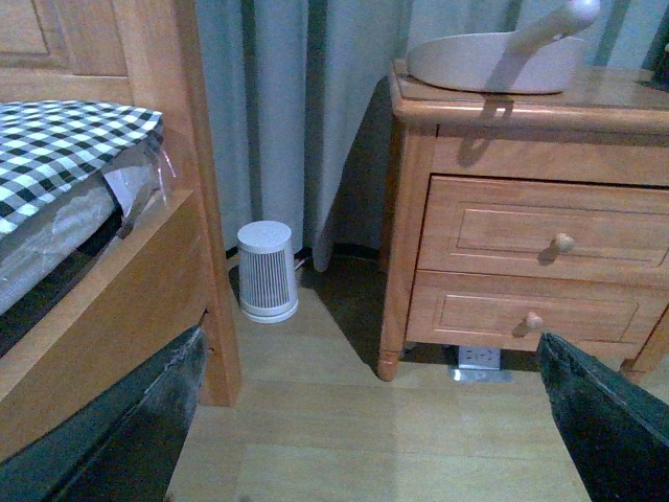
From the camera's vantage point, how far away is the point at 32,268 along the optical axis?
0.300 metres

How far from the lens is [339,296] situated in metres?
1.005

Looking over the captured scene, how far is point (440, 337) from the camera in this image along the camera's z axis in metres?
0.713

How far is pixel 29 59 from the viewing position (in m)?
0.437

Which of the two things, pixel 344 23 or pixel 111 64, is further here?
pixel 344 23

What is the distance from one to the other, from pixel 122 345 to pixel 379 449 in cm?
47.5

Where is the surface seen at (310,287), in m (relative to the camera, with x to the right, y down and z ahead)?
(-0.058, 0.075, 1.039)

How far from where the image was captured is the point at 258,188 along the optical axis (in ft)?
3.199

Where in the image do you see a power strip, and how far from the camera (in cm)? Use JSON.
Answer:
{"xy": [480, 361], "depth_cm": 83.1}

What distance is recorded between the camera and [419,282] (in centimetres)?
64.6

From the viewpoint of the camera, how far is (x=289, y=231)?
2.911ft

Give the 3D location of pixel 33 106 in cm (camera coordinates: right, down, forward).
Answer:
(-31.4, -15.7, 43.2)

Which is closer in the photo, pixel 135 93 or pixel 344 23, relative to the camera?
pixel 135 93

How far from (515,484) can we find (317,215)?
25.41 inches

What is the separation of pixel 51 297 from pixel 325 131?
0.656m

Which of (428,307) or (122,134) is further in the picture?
(428,307)

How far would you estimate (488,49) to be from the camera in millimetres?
494

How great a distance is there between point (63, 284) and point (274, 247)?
0.523m

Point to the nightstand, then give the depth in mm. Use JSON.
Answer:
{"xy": [502, 241], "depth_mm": 590}
